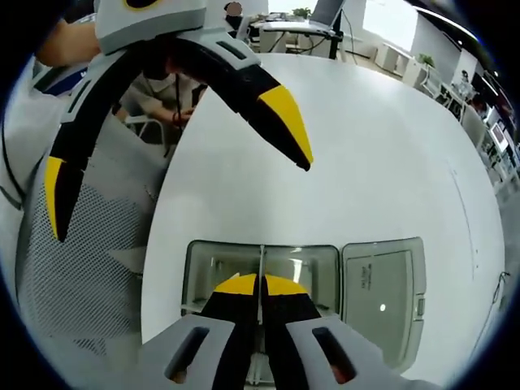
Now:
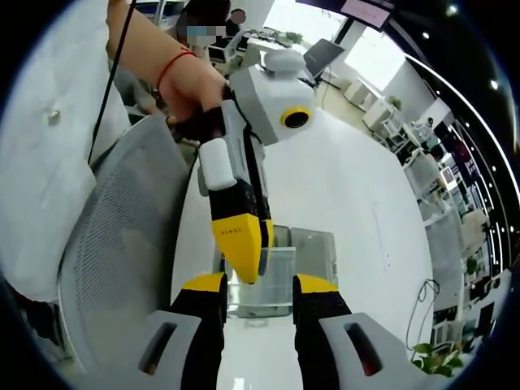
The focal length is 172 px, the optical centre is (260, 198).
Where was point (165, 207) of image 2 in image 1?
[127, 224]
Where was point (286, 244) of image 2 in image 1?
[331, 282]
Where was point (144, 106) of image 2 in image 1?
[148, 111]
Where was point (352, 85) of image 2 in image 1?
[379, 51]
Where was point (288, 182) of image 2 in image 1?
[330, 150]
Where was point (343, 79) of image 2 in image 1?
[368, 46]
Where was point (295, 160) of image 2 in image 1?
[336, 117]
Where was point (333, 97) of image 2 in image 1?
[365, 67]
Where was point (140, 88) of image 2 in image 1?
[138, 93]
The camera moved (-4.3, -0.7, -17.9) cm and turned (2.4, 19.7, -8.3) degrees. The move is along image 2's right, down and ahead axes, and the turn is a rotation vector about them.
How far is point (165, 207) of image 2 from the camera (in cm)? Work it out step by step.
Match in image 1: (127, 224)
Lens distortion: too large to triangulate
Depth: about 27.9 cm
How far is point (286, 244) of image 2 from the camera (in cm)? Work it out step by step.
Match in image 1: (331, 282)
Lens distortion: too large to triangulate
Depth: about 30.2 cm
